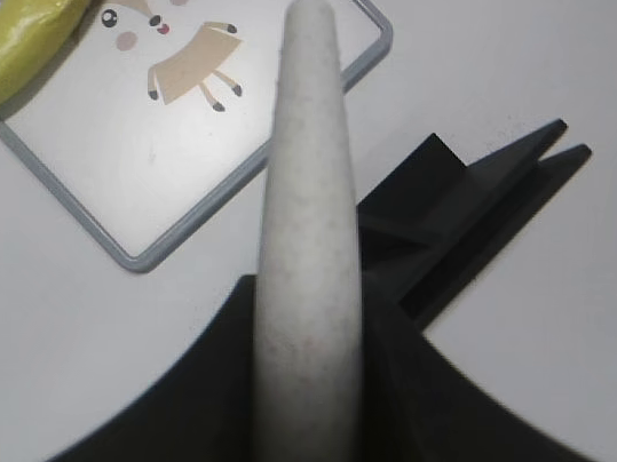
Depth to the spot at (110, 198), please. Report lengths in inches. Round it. Approx. 13 inches
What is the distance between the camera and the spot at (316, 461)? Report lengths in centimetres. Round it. Approx. 9 centimetres
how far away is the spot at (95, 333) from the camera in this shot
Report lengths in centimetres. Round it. Approx. 33 centimetres
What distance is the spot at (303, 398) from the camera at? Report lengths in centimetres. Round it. Approx. 9 centimetres
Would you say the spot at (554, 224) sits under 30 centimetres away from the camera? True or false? False
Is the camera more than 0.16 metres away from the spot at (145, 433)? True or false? False
